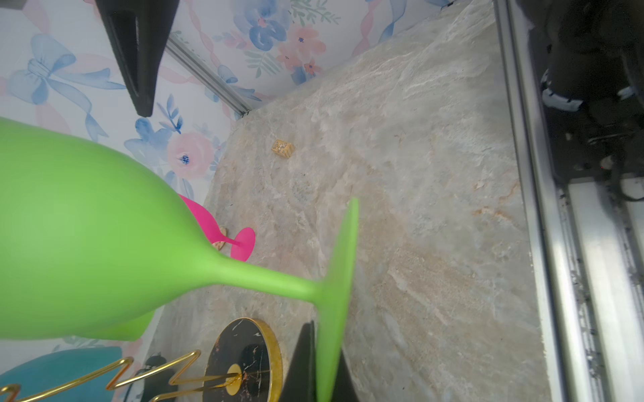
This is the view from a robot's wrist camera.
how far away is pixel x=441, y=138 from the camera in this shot Looks like 30.4 cm.
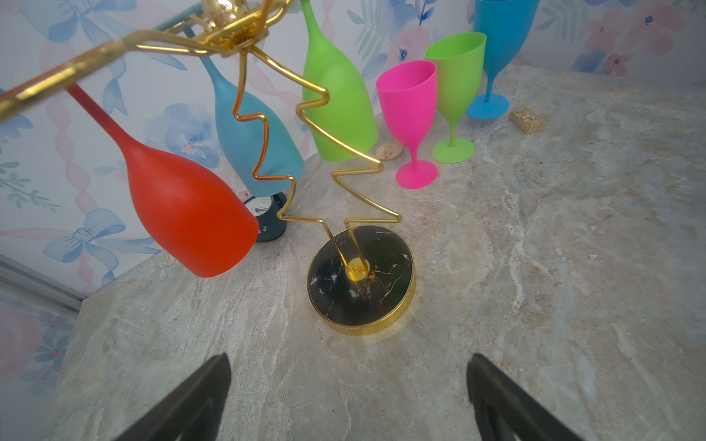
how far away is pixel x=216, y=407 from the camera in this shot Looks like 8.5 cm.
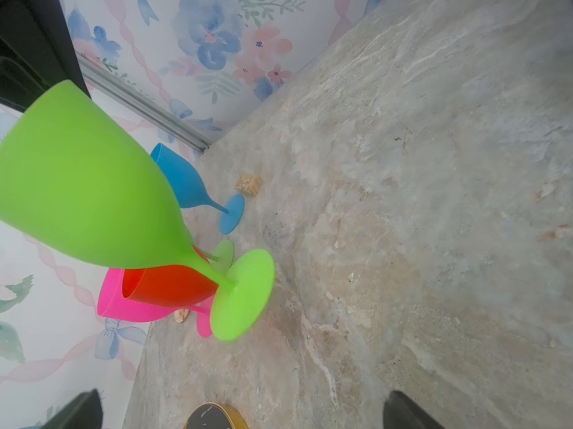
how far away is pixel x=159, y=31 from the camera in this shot Looks like 59.7 cm.
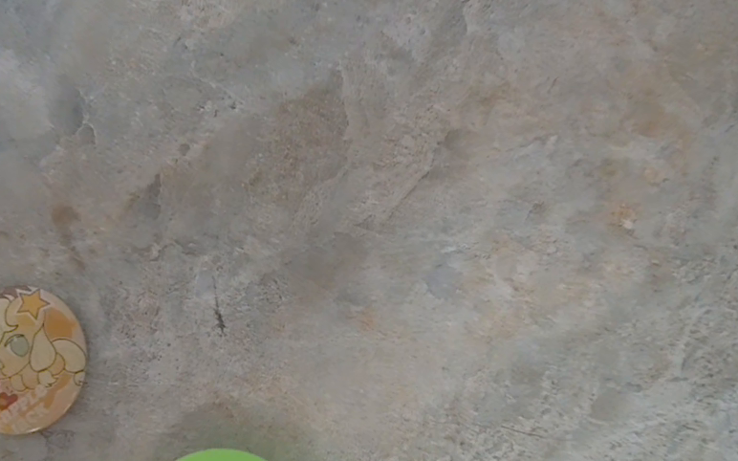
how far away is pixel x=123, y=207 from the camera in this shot Looks like 28.0 cm.
